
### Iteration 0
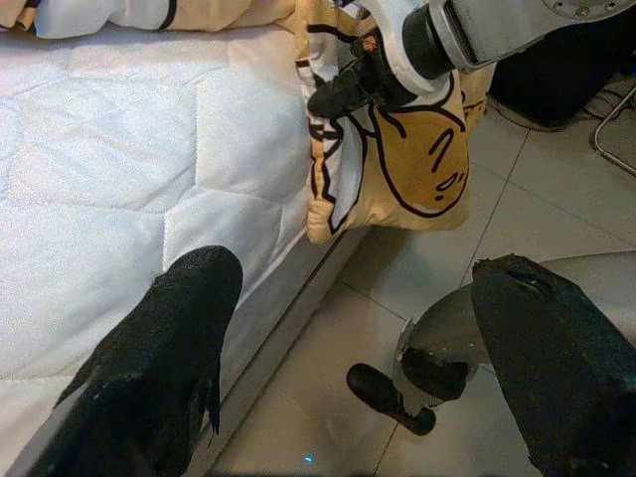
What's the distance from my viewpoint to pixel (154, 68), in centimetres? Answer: Roughly 31.8 centimeters.
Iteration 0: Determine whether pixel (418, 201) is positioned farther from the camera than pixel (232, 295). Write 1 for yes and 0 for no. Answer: 1

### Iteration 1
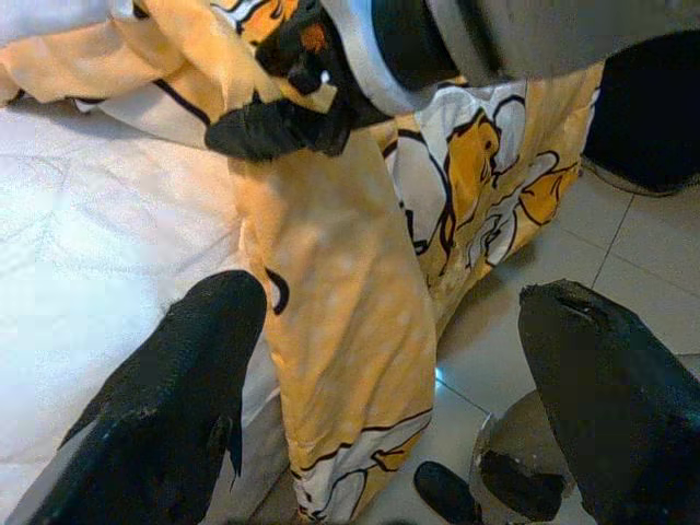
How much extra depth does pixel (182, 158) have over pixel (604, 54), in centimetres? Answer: Roughly 18.8 centimeters.
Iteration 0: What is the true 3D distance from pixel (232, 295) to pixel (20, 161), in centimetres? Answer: Roughly 25.1 centimeters.
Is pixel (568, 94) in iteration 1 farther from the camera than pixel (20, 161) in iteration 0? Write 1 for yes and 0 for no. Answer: 1
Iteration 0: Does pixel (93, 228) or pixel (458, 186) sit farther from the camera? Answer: Pixel (458, 186).
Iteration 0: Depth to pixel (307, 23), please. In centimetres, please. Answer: Roughly 33.5 centimeters.
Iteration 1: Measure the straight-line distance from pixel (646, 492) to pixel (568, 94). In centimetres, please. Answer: Roughly 71.1 centimeters.
